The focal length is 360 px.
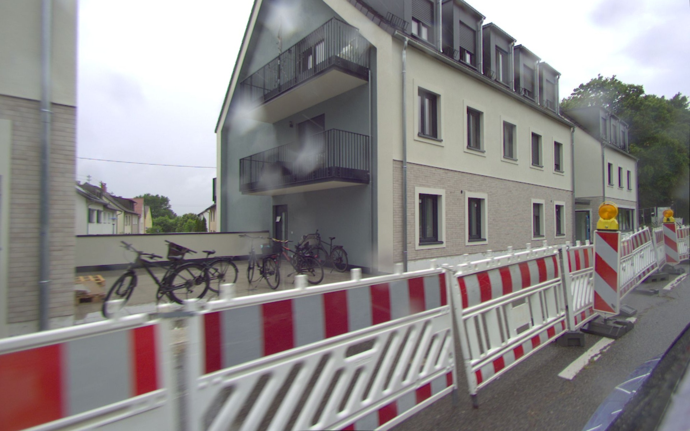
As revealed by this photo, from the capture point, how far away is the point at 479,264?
1156cm

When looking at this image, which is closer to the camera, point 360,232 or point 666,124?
point 360,232

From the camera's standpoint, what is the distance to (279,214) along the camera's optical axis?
47.3 ft

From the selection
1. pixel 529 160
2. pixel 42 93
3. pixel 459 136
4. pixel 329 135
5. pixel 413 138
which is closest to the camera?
pixel 42 93

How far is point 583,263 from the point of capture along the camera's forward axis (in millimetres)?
4665

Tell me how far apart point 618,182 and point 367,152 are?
2125 centimetres

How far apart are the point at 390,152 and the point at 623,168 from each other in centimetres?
2371

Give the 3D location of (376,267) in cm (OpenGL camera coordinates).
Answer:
(99, -152, -996)

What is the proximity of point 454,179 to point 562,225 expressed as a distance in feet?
31.0

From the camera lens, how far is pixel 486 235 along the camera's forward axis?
12.0 m

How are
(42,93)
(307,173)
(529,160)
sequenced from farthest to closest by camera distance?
(529,160) → (307,173) → (42,93)

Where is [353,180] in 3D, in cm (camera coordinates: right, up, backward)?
(35, 81, -977)

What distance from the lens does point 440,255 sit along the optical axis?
33.4ft

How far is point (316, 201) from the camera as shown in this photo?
1219 cm

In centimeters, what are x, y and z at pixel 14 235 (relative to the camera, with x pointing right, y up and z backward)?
(-403, -29, -442)

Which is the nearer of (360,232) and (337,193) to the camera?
(360,232)

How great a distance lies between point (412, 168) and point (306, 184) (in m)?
3.20

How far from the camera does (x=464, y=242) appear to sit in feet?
36.1

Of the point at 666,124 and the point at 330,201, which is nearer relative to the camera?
the point at 330,201

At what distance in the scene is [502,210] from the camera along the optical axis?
1262 cm

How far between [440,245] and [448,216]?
0.93 m

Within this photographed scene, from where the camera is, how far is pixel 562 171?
1652 centimetres

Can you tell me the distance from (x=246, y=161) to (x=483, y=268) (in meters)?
9.09
